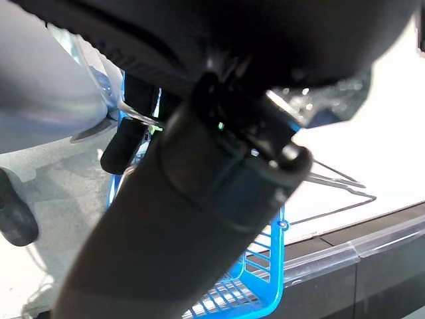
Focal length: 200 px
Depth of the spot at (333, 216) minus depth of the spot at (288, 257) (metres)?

0.081

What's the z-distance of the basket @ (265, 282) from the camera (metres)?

0.293

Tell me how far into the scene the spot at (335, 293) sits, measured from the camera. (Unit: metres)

0.501

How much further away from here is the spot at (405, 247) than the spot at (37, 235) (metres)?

0.116

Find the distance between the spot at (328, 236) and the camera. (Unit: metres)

0.610

